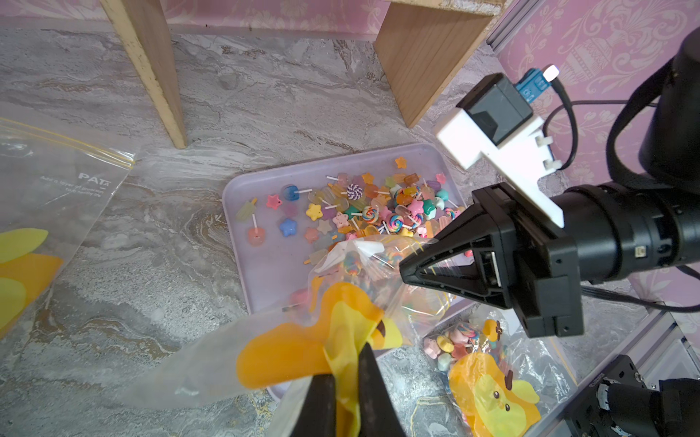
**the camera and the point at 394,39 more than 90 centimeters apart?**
no

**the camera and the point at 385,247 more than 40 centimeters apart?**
no

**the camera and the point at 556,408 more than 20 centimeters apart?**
yes

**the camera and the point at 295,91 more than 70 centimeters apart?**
no

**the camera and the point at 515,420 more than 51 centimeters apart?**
no

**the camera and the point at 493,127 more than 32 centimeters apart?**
no

